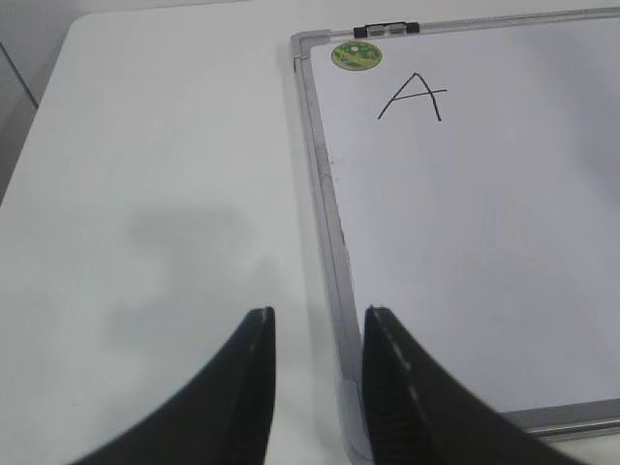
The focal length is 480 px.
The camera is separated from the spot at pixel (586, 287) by 0.348 meters.
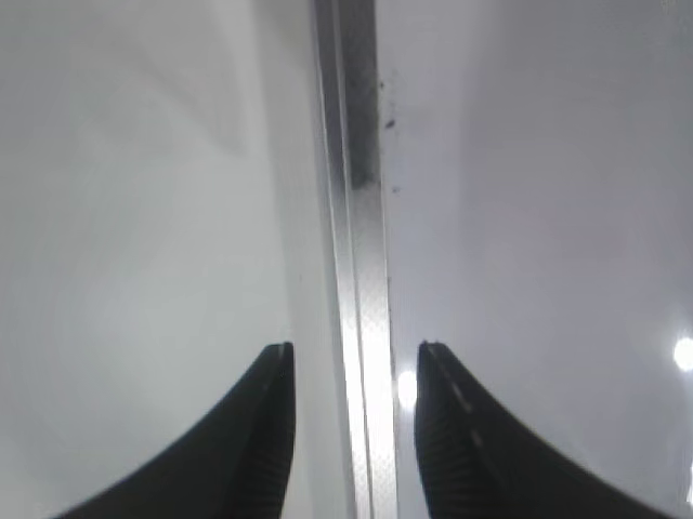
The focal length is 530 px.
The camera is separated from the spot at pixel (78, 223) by 0.164 meters.
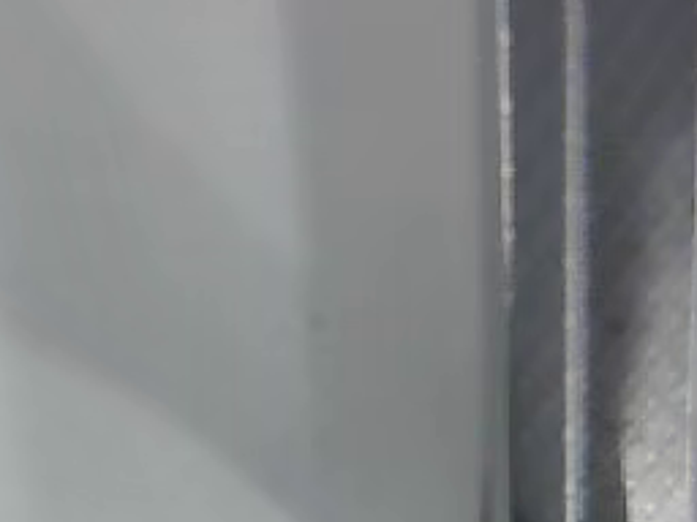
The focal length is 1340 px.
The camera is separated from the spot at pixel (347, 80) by 0.110 meters.
